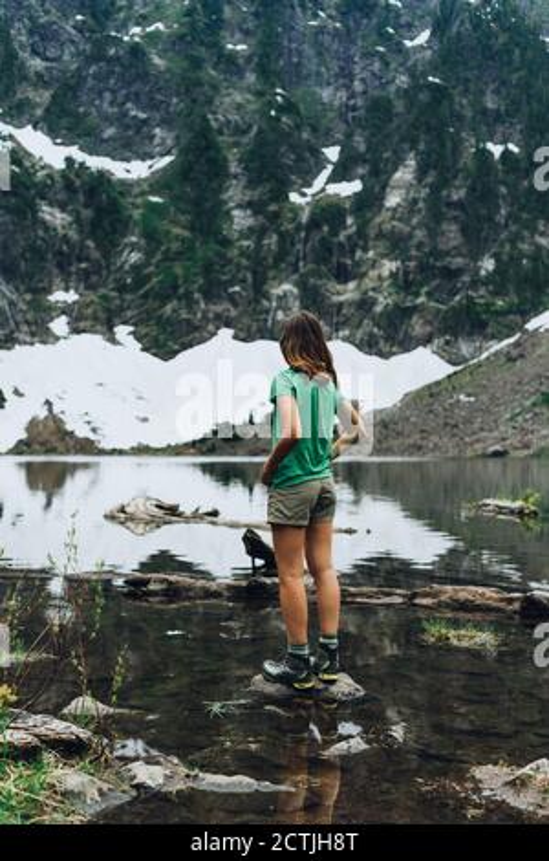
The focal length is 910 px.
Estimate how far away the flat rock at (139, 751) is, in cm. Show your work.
Endpoints: (112, 752), (161, 755)
Actual size: about 33.6 cm
Size in pixels = sqrt((161 - 112)^2 + (755 - 752)^2) = 49 px
Distance = focal length * actual size / size in pixels = 910 * 33.6 / 49 = 624.0 cm
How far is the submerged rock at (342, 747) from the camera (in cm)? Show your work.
Endpoints: (322, 755), (366, 742)
Actual size: about 32.0 cm
Size in pixels = sqrt((366 - 322)^2 + (755 - 742)^2) = 46 px
Distance = focal length * actual size / size in pixels = 910 * 32.0 / 46 = 633.0 cm
